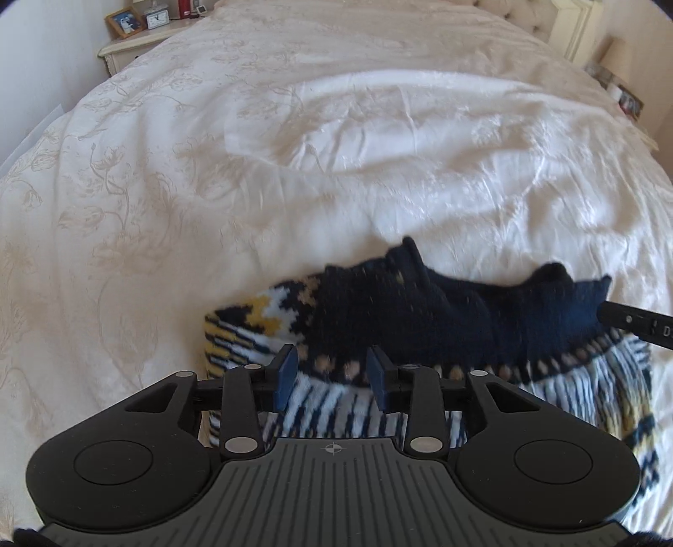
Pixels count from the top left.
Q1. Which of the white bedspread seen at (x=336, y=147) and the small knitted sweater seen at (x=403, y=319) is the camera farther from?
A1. The white bedspread

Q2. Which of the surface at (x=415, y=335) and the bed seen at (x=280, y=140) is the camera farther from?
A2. The bed seen at (x=280, y=140)

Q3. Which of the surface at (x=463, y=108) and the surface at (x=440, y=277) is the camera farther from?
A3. The surface at (x=463, y=108)

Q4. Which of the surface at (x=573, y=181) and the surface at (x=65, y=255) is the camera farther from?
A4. The surface at (x=573, y=181)

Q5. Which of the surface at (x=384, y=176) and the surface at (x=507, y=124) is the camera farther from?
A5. The surface at (x=507, y=124)

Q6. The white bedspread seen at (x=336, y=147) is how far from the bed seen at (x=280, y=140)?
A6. 6.6 cm

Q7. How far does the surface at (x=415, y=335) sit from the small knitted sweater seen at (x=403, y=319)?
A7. 1.4 cm

